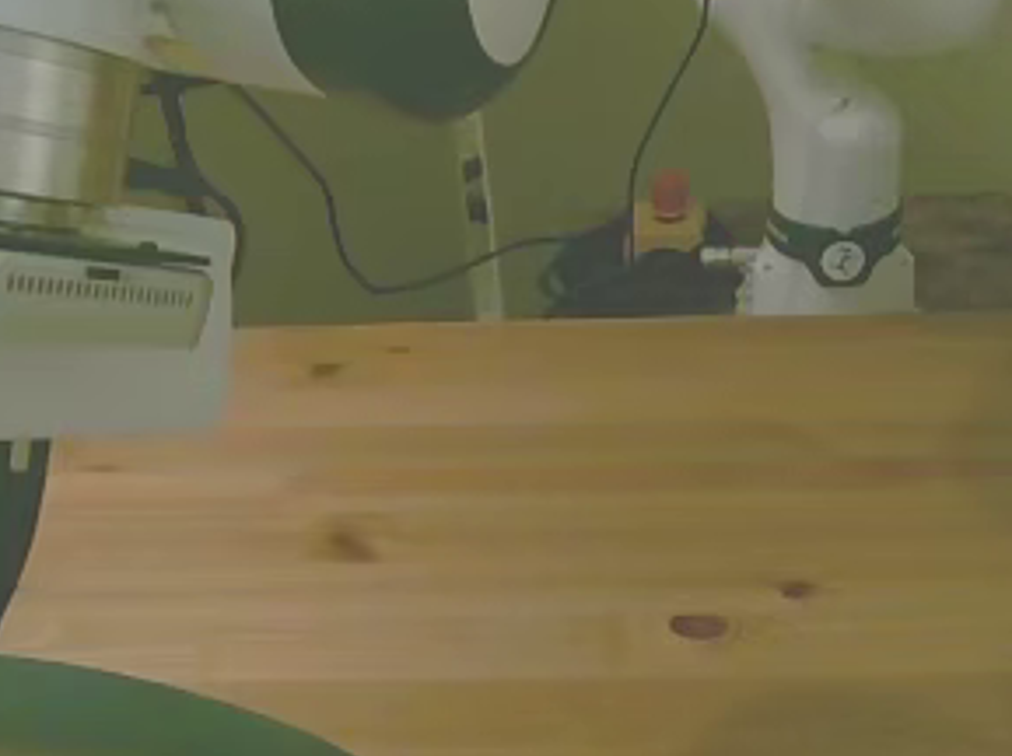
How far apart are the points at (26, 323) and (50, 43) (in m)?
0.092
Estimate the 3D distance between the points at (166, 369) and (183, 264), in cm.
3.8
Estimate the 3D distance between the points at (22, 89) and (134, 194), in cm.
8.4
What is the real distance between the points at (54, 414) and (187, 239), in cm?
7.6
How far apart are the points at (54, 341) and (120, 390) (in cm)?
3.2
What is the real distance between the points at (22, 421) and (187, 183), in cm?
10.3
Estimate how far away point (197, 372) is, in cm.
49.2
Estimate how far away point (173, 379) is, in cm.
48.4
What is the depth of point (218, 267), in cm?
48.9
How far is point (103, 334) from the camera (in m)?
0.456
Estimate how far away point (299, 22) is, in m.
0.426
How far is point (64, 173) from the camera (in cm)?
40.3
